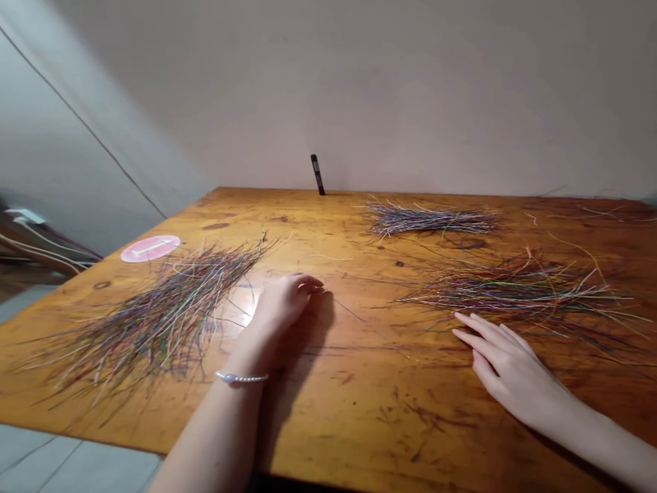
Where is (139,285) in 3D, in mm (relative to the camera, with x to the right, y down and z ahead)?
(-319, 89, 458)

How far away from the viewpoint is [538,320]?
0.946 ft

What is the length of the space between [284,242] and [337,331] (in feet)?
0.89

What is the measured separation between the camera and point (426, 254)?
1.407ft

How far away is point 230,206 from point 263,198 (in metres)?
0.09

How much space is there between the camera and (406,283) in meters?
0.38

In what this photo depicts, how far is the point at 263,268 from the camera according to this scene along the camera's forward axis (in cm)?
45.5

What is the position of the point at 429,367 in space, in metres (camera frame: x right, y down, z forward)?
(0.121, 0.194, 0.273)

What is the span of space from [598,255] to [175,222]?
3.022 feet

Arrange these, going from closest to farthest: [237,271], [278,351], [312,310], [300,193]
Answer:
[278,351], [312,310], [237,271], [300,193]

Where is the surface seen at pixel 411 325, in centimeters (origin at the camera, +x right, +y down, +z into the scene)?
(11.6, 14.6, 31.9)

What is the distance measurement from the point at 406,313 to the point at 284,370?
18.2 cm

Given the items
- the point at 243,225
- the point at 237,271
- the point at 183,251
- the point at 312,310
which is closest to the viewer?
the point at 312,310

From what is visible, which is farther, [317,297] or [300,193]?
[300,193]

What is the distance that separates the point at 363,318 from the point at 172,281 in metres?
0.33

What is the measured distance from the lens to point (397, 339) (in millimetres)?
306

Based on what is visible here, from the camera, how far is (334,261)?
17.60 inches

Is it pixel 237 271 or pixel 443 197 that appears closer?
pixel 237 271

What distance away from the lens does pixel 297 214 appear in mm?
610

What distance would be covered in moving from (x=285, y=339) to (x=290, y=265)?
17.1 cm

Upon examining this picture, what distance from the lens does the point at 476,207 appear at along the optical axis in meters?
0.53

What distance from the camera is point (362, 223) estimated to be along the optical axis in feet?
1.78

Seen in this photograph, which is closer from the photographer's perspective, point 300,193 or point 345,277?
point 345,277
